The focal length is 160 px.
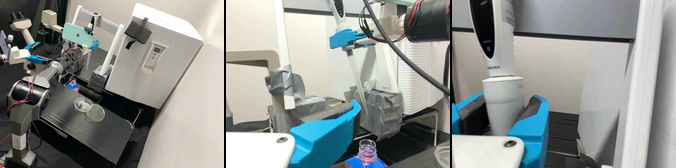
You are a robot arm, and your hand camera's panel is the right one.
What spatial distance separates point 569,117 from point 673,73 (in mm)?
549

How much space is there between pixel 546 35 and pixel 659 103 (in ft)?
0.46

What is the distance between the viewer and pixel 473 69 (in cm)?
86.3

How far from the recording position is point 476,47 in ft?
2.71

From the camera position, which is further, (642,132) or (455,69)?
(455,69)

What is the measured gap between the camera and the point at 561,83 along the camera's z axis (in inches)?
31.42

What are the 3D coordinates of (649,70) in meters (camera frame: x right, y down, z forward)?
(0.075, -0.012, 0.144)

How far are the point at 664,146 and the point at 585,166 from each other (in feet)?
0.55

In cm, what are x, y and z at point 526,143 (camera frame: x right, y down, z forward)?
(-1.7, 2.7, 7.3)

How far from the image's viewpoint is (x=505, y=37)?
11.1 centimetres

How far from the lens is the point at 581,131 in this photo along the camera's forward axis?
1.555 ft

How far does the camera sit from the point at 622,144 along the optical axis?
0.15 meters

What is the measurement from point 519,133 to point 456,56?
3.189 feet

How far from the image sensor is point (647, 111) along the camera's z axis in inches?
5.64

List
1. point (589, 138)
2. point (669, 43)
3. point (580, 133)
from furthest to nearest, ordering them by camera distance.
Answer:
point (580, 133) > point (589, 138) > point (669, 43)

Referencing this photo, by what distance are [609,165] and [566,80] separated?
55.4 cm

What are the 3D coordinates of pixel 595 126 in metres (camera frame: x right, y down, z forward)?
(0.068, 0.091, 0.346)

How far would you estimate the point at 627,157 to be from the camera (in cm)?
14.6

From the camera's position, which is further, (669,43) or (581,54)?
(581,54)

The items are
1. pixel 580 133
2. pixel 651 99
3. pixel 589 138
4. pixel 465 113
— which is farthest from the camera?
pixel 580 133

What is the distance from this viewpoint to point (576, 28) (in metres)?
0.16

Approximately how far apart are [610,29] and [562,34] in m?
0.05

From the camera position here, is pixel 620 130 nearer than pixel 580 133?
Yes
